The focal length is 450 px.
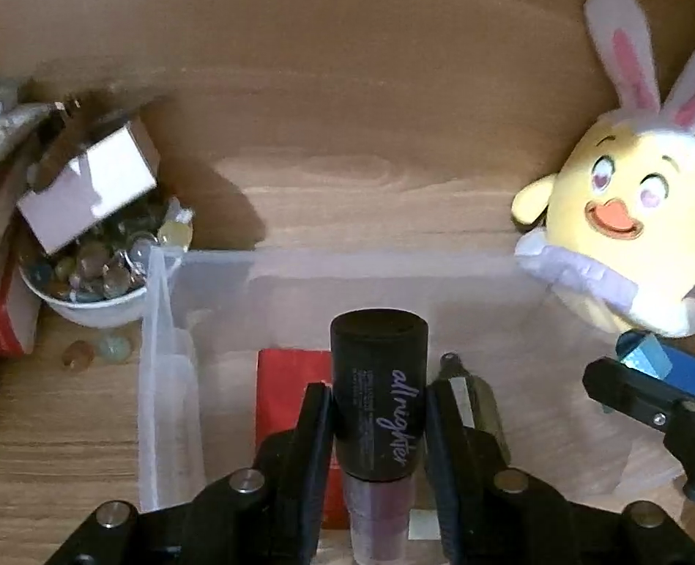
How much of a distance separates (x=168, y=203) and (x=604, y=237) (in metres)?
0.30

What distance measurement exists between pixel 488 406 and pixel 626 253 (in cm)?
15.7

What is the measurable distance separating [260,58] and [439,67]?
122 mm

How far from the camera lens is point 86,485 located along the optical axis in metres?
0.18

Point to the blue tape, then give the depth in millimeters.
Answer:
[674,365], 164 millimeters

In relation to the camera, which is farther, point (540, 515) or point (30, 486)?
point (30, 486)

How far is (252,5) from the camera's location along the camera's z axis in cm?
22.0

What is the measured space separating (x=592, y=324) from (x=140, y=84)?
1.059 ft

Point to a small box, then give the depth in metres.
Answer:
[87, 190], 0.193 metres

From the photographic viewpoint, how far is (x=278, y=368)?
0.802ft

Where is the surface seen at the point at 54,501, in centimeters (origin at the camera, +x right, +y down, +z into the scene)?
(-15.0, 10.9, 17.1)

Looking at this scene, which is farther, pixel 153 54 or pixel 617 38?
pixel 617 38

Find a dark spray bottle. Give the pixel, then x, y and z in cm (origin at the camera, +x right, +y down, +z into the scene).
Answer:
[378, 395], at (0.8, 2.8, 11.0)

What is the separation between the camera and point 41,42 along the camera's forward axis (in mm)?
188

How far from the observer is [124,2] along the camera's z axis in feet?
0.63

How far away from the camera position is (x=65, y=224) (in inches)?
7.68

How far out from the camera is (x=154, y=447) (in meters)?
0.14

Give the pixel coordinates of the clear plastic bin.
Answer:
(160, 365)

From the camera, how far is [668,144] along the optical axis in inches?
10.06

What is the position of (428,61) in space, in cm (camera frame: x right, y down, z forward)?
(5.3, -15.0, 27.6)

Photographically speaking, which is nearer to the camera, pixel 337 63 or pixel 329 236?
pixel 337 63
